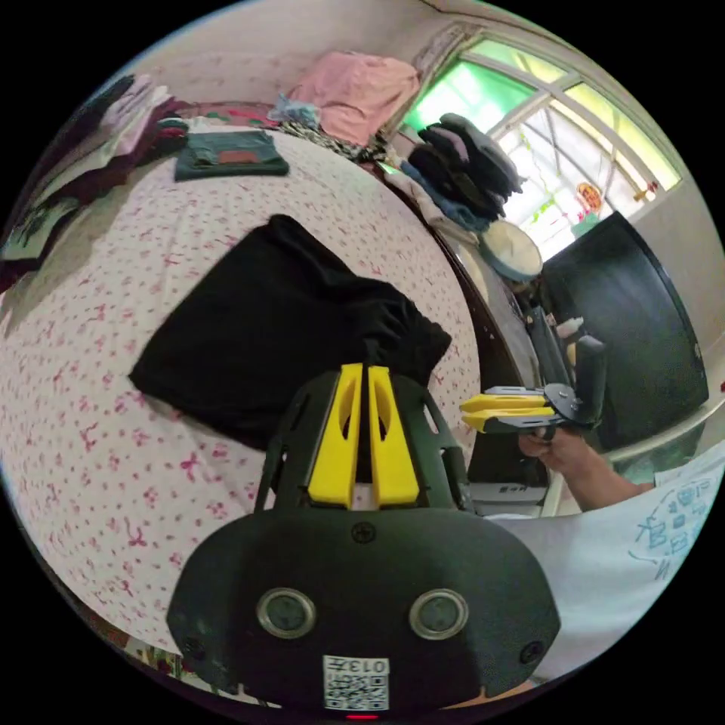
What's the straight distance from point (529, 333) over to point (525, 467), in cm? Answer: About 57.9 cm.
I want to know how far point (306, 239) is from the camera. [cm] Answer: About 31.5 cm.
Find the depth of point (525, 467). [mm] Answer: About 637 mm.
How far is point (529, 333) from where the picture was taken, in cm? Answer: About 79.9 cm.
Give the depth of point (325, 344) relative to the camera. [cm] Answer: About 28.8 cm.
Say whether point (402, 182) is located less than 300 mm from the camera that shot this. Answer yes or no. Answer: No.
